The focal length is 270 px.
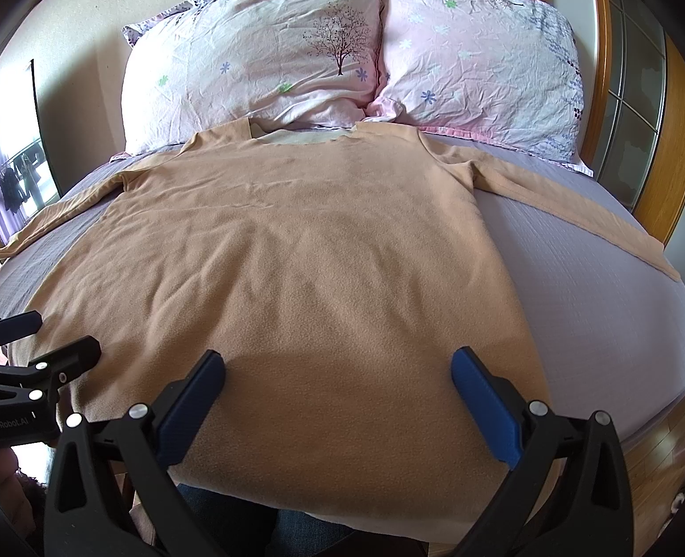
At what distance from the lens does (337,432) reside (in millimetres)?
92

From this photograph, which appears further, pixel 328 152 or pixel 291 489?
pixel 328 152

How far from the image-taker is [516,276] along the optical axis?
16.0 centimetres

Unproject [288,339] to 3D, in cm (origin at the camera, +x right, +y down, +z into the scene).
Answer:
(-2.5, 2.8, 12.3)

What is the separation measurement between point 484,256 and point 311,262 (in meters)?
0.113

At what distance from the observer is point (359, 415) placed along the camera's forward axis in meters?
0.097

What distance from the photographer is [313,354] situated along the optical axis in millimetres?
118

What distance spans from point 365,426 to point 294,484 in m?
0.035

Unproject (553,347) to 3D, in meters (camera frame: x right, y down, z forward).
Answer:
(0.122, 0.040, 0.119)

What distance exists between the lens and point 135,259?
6.44 inches

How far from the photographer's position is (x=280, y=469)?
0.080m

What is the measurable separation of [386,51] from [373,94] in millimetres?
89

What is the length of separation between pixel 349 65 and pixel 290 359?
45.3 cm

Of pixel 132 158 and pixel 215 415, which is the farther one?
pixel 132 158

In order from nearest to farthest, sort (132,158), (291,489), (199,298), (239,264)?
(291,489) < (199,298) < (239,264) < (132,158)

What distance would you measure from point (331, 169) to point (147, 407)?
0.827 ft

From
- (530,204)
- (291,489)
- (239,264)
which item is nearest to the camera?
(291,489)

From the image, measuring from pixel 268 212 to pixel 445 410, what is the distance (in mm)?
178

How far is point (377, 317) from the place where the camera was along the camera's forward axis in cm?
13.3

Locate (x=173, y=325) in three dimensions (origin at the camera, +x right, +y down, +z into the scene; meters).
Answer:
(-0.090, 0.025, 0.124)

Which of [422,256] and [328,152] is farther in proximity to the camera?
[328,152]

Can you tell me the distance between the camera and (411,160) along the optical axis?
28.0 cm

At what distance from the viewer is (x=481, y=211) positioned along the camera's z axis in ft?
0.715
